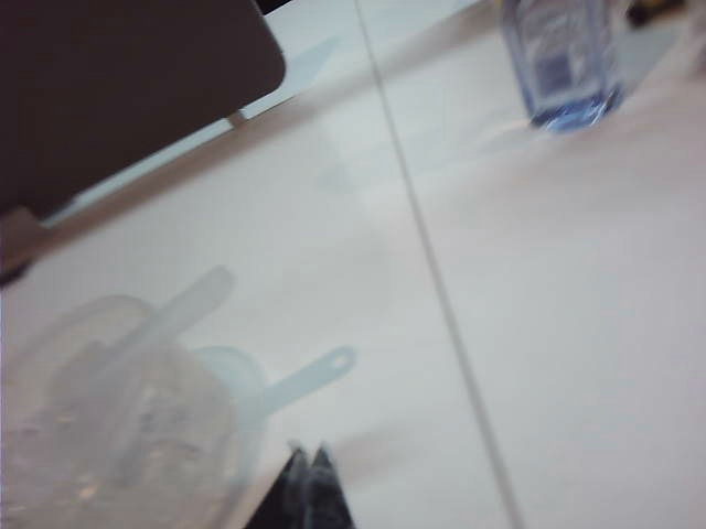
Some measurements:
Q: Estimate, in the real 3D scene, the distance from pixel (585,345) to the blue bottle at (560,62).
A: 19.2 cm.
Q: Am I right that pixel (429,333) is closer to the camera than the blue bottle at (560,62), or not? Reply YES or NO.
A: YES.
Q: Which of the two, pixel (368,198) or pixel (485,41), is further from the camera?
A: Pixel (485,41).
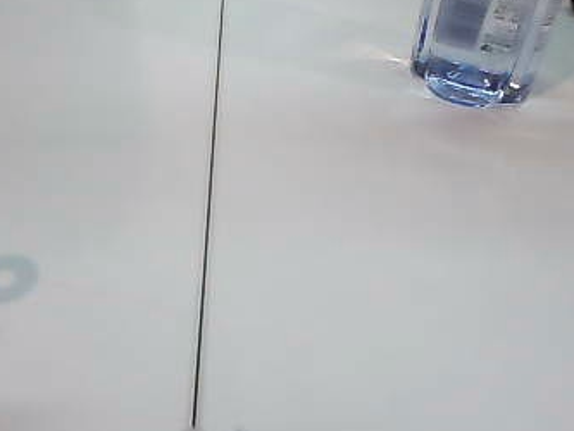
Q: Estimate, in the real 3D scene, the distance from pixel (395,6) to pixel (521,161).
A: 14.6 cm.
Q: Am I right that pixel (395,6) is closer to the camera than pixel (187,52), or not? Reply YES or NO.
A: NO.
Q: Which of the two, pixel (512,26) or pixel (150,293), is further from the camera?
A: Pixel (512,26).
